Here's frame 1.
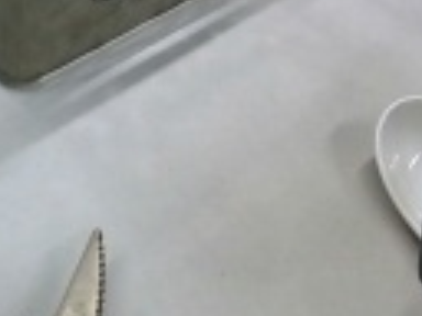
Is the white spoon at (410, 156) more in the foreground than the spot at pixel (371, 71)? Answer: yep
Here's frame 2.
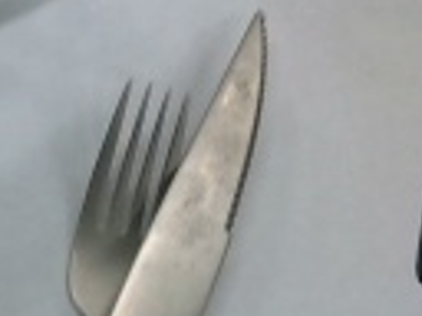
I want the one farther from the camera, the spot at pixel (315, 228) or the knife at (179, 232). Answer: the spot at pixel (315, 228)
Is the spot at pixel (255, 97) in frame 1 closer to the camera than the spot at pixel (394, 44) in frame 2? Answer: nope
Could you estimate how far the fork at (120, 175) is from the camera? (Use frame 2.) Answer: 19.3 cm
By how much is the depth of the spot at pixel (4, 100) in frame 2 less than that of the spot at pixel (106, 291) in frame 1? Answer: 3.2 cm
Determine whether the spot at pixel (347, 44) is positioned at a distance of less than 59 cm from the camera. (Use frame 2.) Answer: yep
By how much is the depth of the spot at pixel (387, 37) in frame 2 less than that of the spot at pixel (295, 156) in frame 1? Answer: 3.9 cm
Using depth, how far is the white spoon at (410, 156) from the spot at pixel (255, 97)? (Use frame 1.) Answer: 6.5 cm
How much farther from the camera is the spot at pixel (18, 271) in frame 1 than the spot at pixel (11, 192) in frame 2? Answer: 3.7 cm
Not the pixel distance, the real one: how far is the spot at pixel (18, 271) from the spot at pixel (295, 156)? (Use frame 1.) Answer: 12.2 cm
